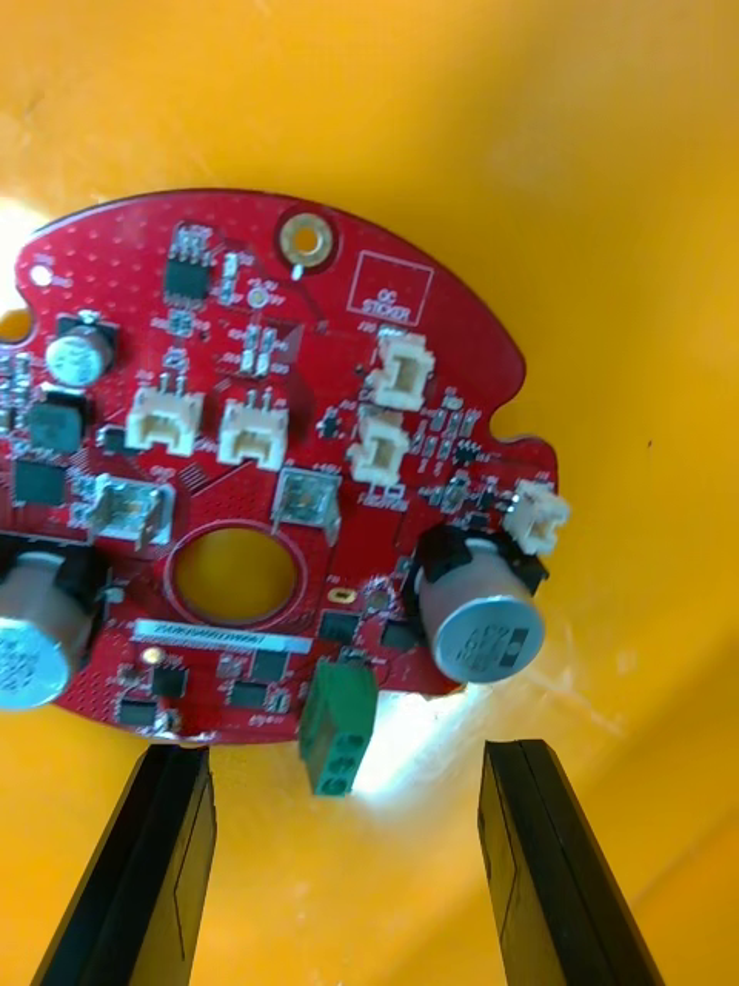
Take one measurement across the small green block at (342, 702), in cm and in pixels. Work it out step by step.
True span ≈ 2.3 cm
Opposite edges: (319, 795), (355, 653)
Span in pixels = √((355 − 319)² + (795 − 653)²) = 146 px
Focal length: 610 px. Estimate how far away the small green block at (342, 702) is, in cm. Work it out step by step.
Distance = focal length × true span / span in pixels = 610 × 2.3 / 146 = 9.6 cm
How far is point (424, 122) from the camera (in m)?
0.08
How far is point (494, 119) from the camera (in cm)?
8.5
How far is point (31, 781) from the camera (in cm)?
10.8
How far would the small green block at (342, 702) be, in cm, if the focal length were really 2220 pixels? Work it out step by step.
Distance = focal length × true span / span in pixels = 2220 × 2.3 / 146 = 35.0 cm
